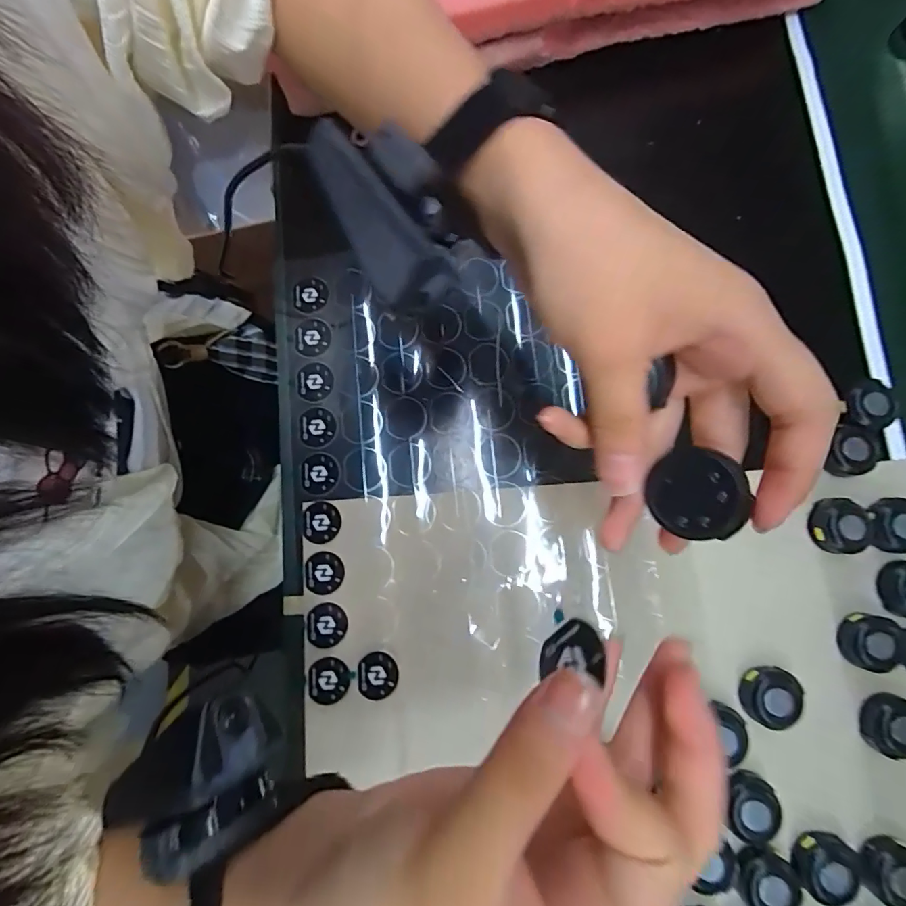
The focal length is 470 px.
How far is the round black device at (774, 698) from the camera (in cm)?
25.0
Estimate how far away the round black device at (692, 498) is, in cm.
15.2
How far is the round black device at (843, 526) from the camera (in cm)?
26.2
